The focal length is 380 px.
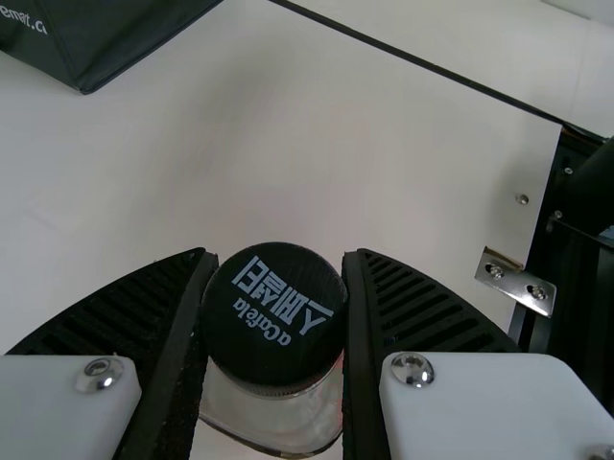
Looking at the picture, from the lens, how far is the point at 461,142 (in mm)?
415

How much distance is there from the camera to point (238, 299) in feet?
0.322

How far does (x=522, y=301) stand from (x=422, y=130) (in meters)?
0.204

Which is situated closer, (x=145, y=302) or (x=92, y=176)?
(x=145, y=302)

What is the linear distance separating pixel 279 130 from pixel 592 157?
306 mm

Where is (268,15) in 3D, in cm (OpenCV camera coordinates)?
(-5.2, -27.7, 49.3)

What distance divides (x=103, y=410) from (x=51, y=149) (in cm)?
36.3

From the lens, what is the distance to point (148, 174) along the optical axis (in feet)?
1.123

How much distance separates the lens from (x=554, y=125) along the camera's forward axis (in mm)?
451

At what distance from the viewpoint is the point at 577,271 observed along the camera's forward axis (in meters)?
0.346

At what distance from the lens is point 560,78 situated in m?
0.503

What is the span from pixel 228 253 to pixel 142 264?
0.068 metres

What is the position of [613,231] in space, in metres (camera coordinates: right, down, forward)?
(0.297, 0.007, 0.358)

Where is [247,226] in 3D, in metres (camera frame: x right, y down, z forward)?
(-0.051, 0.002, 0.327)

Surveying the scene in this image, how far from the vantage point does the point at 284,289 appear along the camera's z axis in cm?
9.9

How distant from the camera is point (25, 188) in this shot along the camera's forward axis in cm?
32.0

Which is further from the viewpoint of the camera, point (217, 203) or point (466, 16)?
point (466, 16)

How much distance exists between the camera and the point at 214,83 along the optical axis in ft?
1.361

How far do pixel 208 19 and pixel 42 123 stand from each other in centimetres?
23.9

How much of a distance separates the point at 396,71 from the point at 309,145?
175mm

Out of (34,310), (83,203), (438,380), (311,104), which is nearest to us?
(438,380)

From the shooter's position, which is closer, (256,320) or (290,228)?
(256,320)

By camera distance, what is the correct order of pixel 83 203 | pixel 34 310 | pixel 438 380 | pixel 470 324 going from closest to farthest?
pixel 438 380 → pixel 470 324 → pixel 34 310 → pixel 83 203
